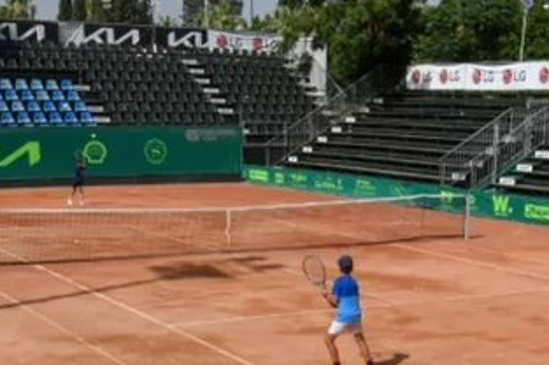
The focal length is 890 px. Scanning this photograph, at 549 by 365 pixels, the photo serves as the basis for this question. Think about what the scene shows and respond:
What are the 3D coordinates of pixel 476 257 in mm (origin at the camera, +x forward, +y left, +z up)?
(24948, -5509, -2076)

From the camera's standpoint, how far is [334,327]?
42.2 feet

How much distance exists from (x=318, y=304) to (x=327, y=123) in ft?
107

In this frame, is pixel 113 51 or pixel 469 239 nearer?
pixel 469 239

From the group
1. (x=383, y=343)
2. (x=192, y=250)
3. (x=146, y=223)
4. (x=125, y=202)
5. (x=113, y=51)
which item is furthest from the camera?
(x=113, y=51)

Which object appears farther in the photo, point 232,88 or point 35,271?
point 232,88

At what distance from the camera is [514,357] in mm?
14716

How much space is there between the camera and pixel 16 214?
105ft

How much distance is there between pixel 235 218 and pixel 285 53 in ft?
84.5

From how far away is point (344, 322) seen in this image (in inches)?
507

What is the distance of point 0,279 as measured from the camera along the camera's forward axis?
64.6 ft

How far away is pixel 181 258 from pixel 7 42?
31664 millimetres

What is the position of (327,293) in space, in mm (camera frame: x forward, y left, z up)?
(12689, -743, -1588)

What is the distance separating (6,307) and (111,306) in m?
2.06

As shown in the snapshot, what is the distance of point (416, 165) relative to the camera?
135ft

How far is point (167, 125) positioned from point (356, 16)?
12.1m

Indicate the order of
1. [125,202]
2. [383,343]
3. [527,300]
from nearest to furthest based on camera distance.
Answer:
[383,343] < [527,300] < [125,202]

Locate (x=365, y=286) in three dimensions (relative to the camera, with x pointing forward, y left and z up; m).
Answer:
(20.37, -2.06, -2.38)

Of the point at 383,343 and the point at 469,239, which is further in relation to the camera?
the point at 469,239

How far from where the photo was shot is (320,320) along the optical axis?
662 inches

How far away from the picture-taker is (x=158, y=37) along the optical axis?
55075 mm

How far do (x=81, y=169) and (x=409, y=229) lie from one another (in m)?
12.5

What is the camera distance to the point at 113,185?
4372cm
